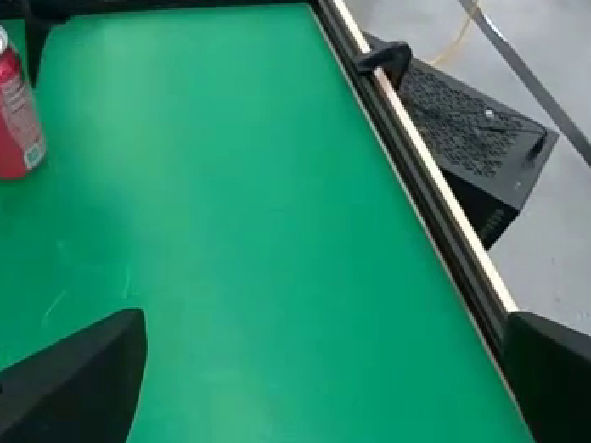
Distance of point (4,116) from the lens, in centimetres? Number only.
42.0
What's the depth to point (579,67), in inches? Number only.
91.5
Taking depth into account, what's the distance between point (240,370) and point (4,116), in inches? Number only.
10.6
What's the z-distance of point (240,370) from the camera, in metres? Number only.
0.415
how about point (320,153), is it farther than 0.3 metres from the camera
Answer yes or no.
yes
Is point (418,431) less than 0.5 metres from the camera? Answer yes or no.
yes
